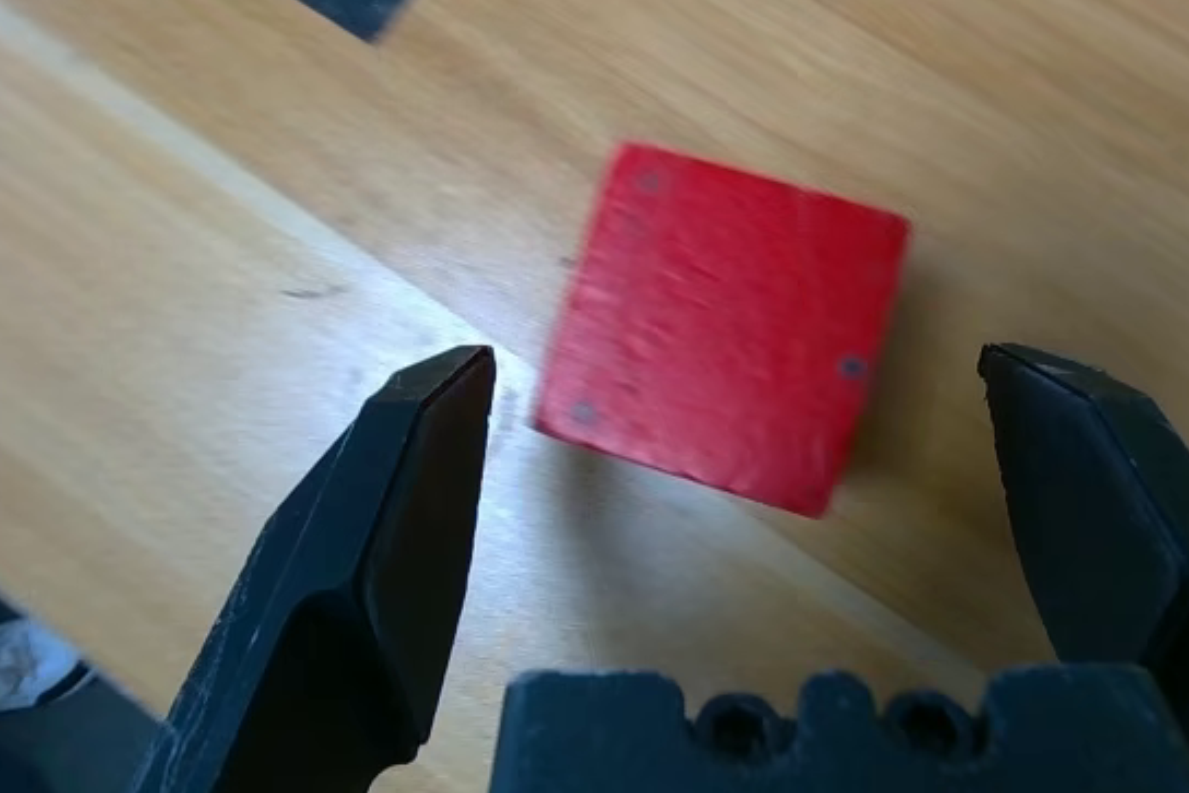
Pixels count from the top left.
Query: Test: the red block width greater than 2 in?
[A] No
[B] Yes
Result: A
Query: I'd like the distance from the camera to the red block.
[A] 4 in
[B] 7 in
Result: A
